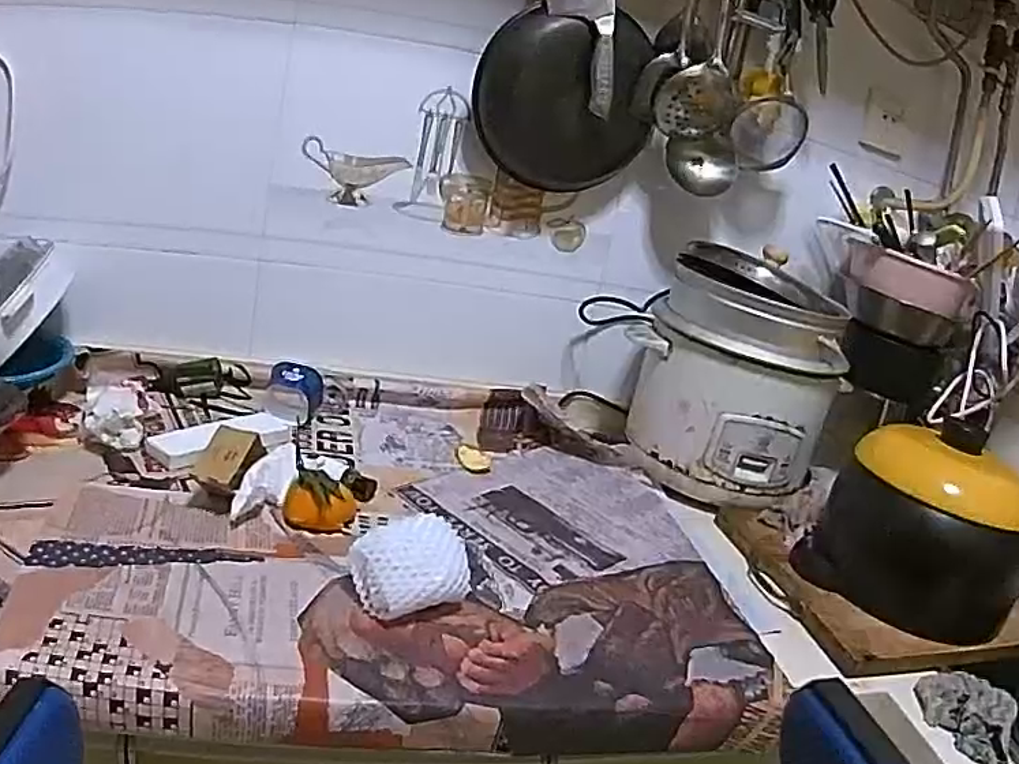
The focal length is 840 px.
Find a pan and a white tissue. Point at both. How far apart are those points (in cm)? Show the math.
Pan: at (539, 127), depth: about 89.3 cm
White tissue: at (411, 564), depth: about 65.3 cm
Difference across the image: about 47.2 cm
Depth difference = 89.3 - 65.3 = 24.0 cm
Distance = sqrt(difference across the image^2 + depth difference^2) = sqrt(47.2^2 + 24.0^2) = 53.0 cm
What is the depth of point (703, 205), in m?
1.03
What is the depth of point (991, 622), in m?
0.71
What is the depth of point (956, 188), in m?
1.02
